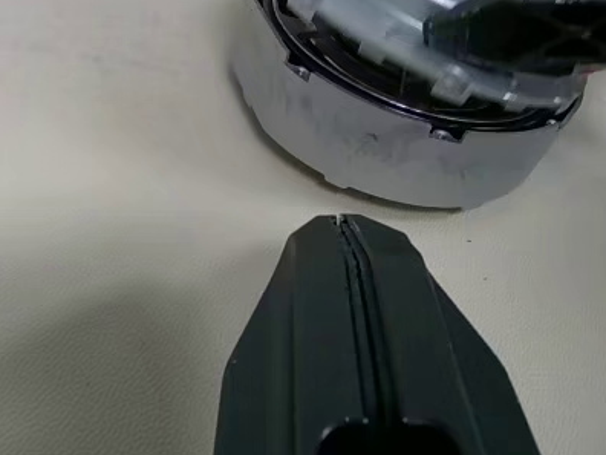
Please determine how far apart the housing at 387,130 and the spot at 511,187 are.
My estimate is 4.0 centimetres.

What's the 3D distance the spot at 289,207 to the spot at 300,83?
approx 2.7 centimetres

Compare the spot at 511,187 with the spot at 300,83: which one is closer to the camera?
Going with the spot at 300,83.

Find the distance between the housing at 387,130 and the camera.
Maybe 12.3 centimetres.

i need the depth for the spot at 153,124
The depth is 13.7 centimetres.

Does the spot at 182,69 lie beyond 30 centimetres of the camera? Return a boolean.
False

Any idea how far the spot at 182,69 is from the spot at 69,149?
~3.8 centimetres

